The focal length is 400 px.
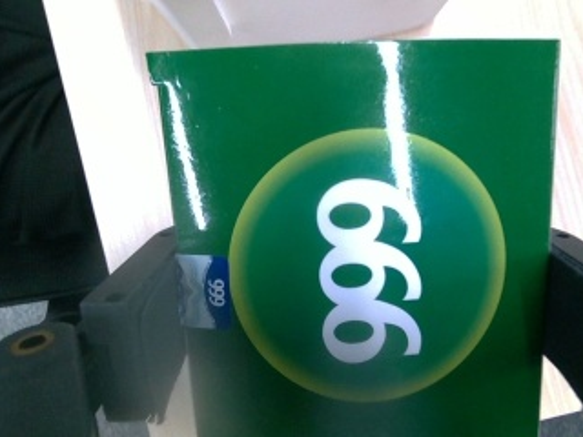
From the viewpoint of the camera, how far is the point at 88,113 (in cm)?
26.9

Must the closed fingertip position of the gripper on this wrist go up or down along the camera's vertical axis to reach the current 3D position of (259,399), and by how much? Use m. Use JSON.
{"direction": "down", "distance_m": 0.032}

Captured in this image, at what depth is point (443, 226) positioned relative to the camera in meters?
0.07

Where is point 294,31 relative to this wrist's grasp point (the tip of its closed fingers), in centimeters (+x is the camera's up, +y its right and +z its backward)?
(11.1, -1.6, -11.0)

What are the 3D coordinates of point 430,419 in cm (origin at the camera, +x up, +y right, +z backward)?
(-4.3, 3.0, -8.2)

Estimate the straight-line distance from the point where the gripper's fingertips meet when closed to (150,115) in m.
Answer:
0.20

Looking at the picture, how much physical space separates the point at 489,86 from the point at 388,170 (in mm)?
23

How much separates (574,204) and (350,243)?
0.26 metres

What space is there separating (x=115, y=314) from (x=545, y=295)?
0.08 meters

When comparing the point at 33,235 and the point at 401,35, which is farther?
the point at 33,235

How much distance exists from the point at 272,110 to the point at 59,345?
0.171 ft

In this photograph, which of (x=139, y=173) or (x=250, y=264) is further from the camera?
(x=139, y=173)

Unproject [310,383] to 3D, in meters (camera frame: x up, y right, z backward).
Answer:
(-0.034, 0.004, -0.082)

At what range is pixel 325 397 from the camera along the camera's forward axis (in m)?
0.08

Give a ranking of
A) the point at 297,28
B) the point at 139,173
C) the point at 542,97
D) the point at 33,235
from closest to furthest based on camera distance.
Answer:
the point at 542,97, the point at 297,28, the point at 139,173, the point at 33,235

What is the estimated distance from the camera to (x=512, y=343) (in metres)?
0.08

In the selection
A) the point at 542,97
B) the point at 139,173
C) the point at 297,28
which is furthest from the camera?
the point at 139,173

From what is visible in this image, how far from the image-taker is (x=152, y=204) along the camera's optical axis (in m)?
0.27

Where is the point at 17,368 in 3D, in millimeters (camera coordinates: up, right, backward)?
(-22, -39, -60)

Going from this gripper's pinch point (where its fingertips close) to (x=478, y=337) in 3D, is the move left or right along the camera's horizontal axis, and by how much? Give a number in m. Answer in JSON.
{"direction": "right", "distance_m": 0.020}

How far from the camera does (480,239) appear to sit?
7.3 centimetres

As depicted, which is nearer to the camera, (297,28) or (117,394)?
(117,394)

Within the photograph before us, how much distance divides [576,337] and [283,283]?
0.185ft

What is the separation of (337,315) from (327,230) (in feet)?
0.06

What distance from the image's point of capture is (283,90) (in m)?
0.07

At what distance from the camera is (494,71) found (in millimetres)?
67

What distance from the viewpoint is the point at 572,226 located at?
255 mm
